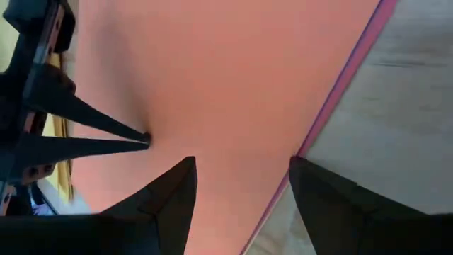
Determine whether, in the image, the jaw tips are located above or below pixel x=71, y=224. In the image, the jaw tips are above pixel x=71, y=224.
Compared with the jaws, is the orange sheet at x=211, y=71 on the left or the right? I'd say left.
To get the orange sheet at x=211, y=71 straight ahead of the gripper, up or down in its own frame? Go up.
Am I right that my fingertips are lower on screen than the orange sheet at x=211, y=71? Yes.
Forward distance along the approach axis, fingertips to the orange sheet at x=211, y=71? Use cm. About 4.3 centimeters along the axis.
